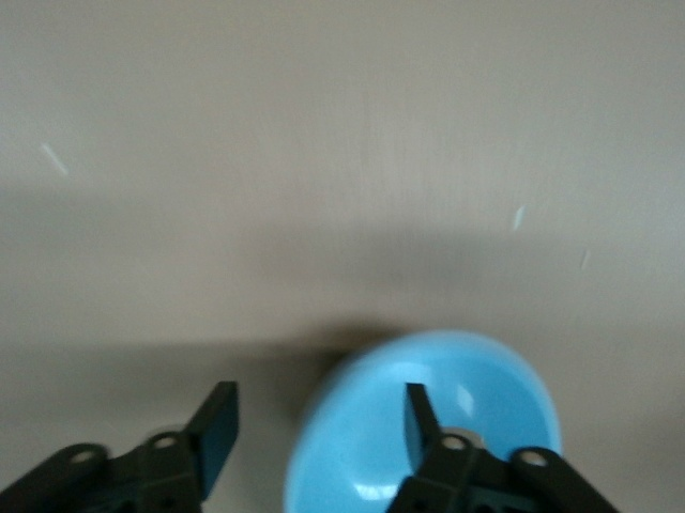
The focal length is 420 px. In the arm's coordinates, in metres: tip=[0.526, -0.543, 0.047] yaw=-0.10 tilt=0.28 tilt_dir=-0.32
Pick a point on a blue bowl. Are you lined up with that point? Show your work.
Blue bowl: at (364, 450)
Going straight down, the gripper lands at: (299, 370)
Offset right in the image: about 0.031 m
Offset up in the image: about -0.046 m
Image right, in the arm's axes = (cos(yaw), sin(yaw)) = (cos(-0.10), sin(-0.10)) = (0.995, -0.100)
Image up, in the arm's axes = (-sin(yaw), cos(yaw)) = (0.100, 0.995)
Move = offset right * image right + offset up * image up = 0.031 * (0.995, -0.100) + (-0.046) * (0.100, 0.995) = (0.026, -0.049) m
Target = tip + move = (0.526, -0.543) + (0.026, -0.049) = (0.552, -0.592) m
Length of the move = sqrt(0.026^2 + (-0.049)^2) = 0.055 m
Lined up (within 0.02 m)? 0.055 >= 0.02, so no
